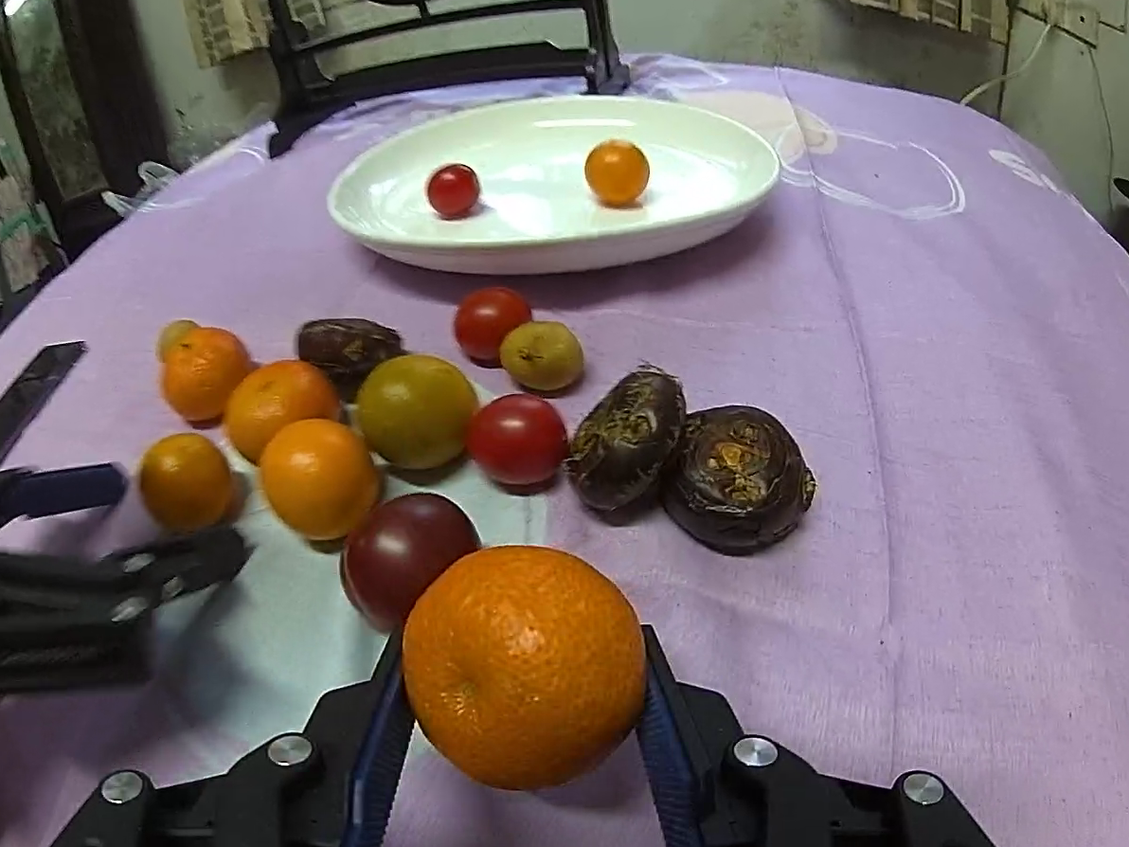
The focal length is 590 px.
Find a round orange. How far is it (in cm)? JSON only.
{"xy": [525, 668], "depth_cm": 8.7}
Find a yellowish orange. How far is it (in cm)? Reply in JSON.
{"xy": [187, 480], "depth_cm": 17.6}
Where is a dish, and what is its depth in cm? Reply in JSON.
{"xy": [712, 223], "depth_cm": 22.1}
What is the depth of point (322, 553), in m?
0.181
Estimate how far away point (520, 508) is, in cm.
18.2
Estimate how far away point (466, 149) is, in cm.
36.5
